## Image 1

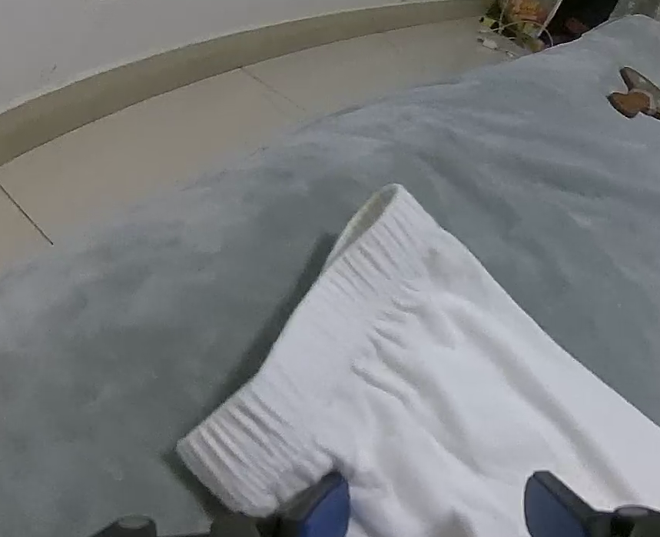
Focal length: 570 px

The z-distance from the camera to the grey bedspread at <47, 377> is 151 millimeters.
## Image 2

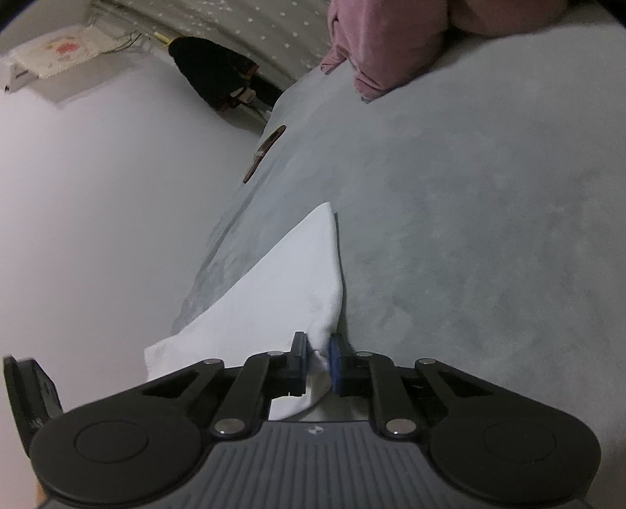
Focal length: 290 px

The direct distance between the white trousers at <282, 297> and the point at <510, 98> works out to 230 millimeters.
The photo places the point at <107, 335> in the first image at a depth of 167 millimeters.
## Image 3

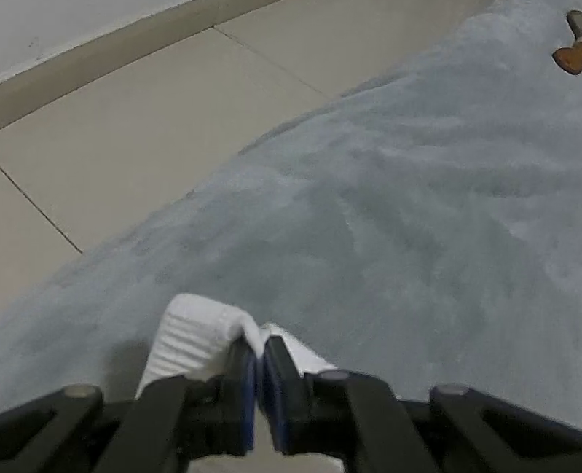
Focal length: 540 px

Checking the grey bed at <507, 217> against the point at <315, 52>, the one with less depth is the grey bed at <507, 217>.
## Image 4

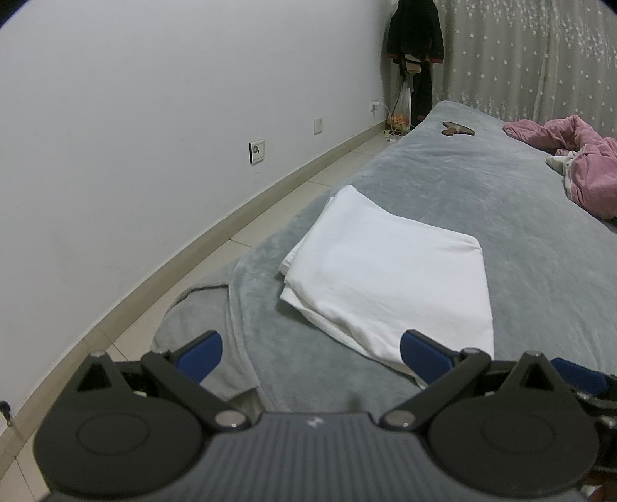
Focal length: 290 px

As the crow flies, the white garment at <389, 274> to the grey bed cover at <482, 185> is 387 millimeters.
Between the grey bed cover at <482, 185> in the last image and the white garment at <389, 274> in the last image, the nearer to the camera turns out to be the white garment.
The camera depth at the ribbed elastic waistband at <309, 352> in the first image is 168 millimeters.
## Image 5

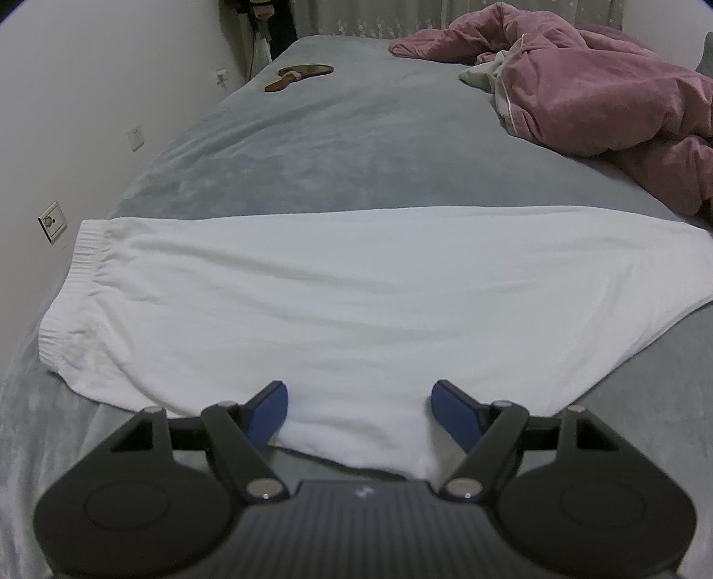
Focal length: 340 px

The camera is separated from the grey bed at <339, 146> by 346 millimeters.
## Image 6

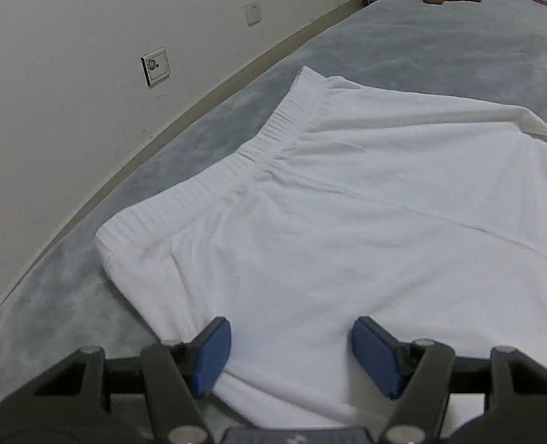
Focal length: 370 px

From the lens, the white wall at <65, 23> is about 667 millimeters away.
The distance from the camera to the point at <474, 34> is 427 millimeters.
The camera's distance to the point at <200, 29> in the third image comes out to 1140 millimeters.
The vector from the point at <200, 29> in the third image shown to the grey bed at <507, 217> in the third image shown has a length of 990 millimeters.
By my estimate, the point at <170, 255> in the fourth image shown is 909 millimeters from the camera.
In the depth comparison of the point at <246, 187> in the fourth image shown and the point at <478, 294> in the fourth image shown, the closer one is the point at <478, 294> in the fourth image shown.
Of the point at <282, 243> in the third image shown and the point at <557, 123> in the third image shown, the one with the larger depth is the point at <557, 123> in the third image shown.
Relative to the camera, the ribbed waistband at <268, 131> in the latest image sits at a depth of 245 millimeters.
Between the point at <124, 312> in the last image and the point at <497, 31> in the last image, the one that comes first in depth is the point at <124, 312> in the last image.
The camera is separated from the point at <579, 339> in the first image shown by 250 millimeters.
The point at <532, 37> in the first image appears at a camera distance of 2000 millimeters.
